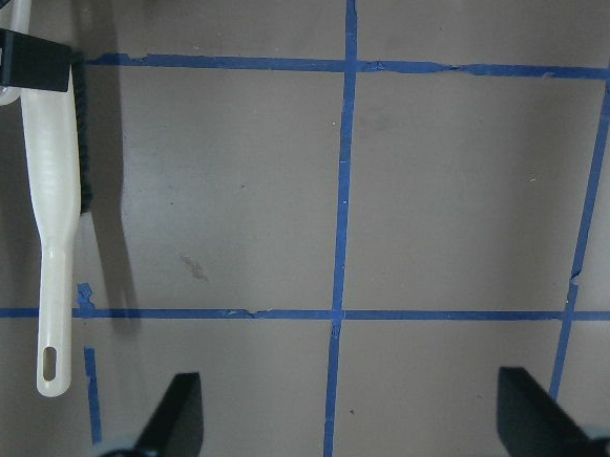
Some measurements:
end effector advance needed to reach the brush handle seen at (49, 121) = 22.5 centimetres.
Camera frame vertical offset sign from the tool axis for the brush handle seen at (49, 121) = Up.
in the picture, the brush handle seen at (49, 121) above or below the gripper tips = Above.
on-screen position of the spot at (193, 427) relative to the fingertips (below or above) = Below.
